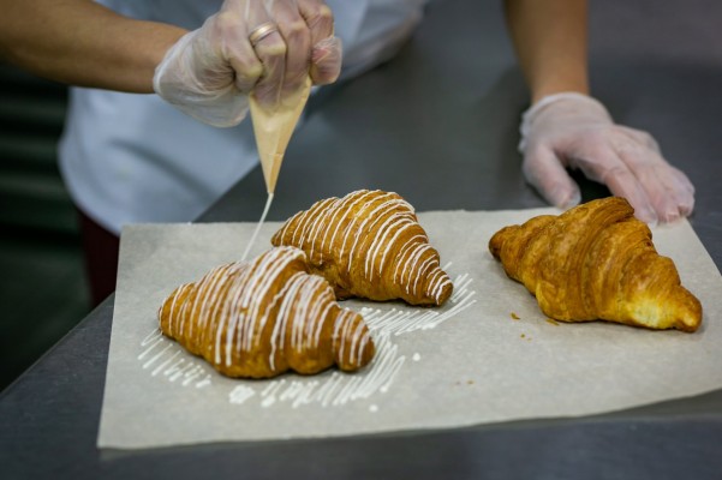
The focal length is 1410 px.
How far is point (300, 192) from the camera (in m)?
1.046
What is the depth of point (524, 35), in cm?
121.0
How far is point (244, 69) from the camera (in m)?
0.895
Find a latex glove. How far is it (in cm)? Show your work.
Location: (598, 159)
Opposite edges: (521, 121), (693, 203)
Size in pixels = √((693 − 521)² + (203 − 121)²) = 191 px
Actual size ≈ 14.0 cm
Depth = focal length × actual size / size in pixels = 1410 × 14.0 / 191 = 103.4 cm
